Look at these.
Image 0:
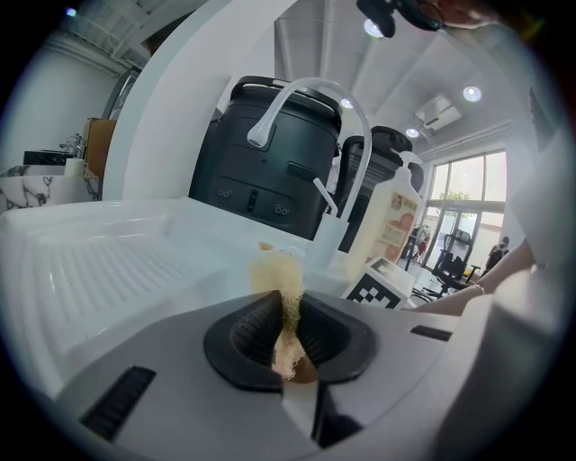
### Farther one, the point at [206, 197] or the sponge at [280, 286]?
The point at [206, 197].

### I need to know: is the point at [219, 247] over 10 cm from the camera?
Yep.

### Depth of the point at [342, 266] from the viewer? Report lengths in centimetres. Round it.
30 cm.

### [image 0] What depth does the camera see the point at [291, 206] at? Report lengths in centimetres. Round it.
51 cm.

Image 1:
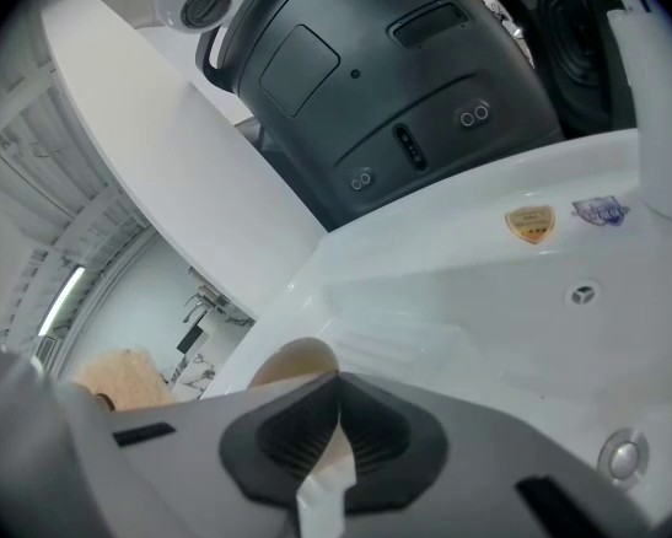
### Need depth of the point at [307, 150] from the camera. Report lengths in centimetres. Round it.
37 cm.

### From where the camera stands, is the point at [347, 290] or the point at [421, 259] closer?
The point at [421, 259].

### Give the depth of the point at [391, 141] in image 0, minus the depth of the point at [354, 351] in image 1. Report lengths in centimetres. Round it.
32 cm.

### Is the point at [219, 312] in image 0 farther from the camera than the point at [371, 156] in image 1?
Nope.

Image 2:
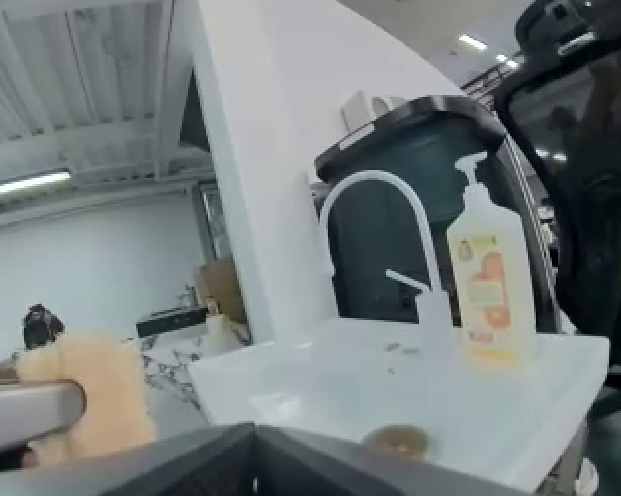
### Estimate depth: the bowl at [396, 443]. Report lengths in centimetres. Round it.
45 cm.

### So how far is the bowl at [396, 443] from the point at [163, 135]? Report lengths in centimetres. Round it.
324 cm.

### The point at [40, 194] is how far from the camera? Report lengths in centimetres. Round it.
312 cm.

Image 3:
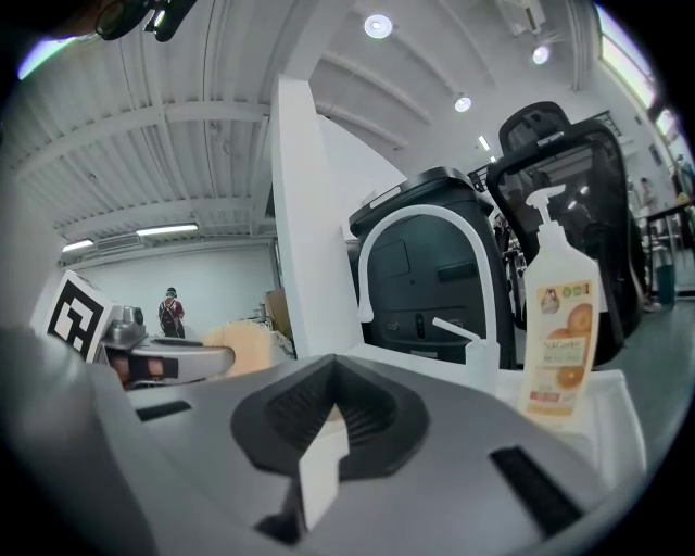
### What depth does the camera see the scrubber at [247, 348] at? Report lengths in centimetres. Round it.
17 cm.

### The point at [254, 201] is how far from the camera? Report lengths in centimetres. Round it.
230 cm.

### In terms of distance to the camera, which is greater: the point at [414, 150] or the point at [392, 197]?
The point at [414, 150].

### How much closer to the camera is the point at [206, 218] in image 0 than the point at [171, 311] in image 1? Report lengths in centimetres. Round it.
221 cm.

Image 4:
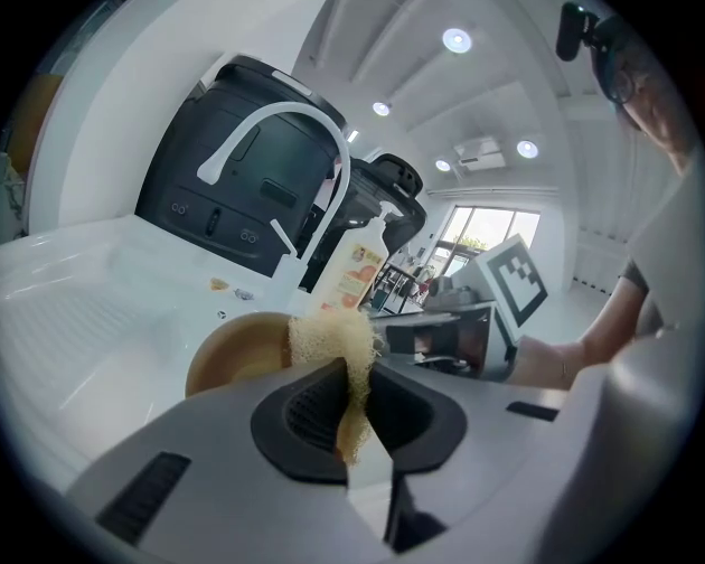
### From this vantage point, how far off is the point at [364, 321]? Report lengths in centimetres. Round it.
10 cm.

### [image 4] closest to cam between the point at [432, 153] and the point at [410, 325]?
The point at [410, 325].

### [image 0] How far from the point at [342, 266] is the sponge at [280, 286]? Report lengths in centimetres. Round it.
25 cm.

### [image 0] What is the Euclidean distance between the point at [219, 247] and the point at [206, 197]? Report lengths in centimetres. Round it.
32 cm.

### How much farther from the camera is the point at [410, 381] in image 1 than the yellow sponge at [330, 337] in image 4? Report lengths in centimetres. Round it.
3 cm.

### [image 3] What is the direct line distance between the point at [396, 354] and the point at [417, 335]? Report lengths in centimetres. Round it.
14 cm.

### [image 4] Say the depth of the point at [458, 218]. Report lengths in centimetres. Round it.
540 cm.

